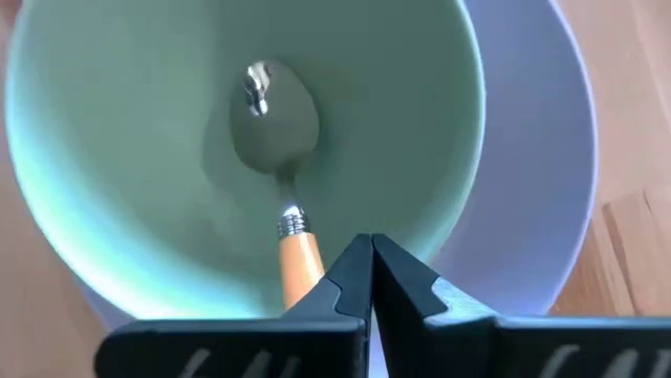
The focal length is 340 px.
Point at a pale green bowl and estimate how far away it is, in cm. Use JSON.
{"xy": [154, 210], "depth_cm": 14.9}
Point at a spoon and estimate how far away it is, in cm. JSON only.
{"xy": [274, 111], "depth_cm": 16.9}
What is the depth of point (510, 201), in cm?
17.6
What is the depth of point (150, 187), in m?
0.151
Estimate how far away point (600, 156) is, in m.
0.192
